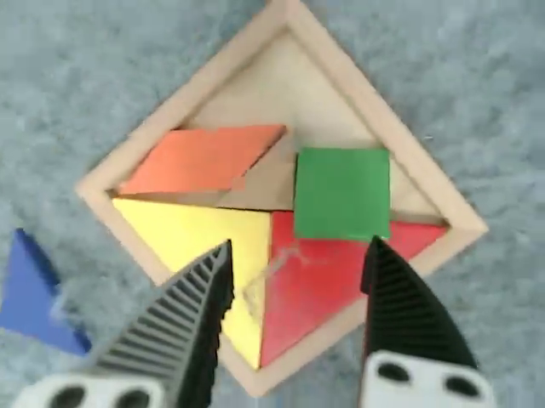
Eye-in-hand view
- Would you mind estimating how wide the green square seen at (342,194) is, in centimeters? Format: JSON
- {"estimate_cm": 3.7}
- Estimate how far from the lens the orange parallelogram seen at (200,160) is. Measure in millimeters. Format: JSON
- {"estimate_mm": 160}
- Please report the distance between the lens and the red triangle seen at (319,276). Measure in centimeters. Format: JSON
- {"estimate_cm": 15.8}
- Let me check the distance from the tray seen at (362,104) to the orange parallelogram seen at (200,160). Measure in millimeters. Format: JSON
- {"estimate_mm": 69}
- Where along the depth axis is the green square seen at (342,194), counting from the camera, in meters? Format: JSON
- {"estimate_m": 0.150}
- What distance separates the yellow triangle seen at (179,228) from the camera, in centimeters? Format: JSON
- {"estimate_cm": 16.3}
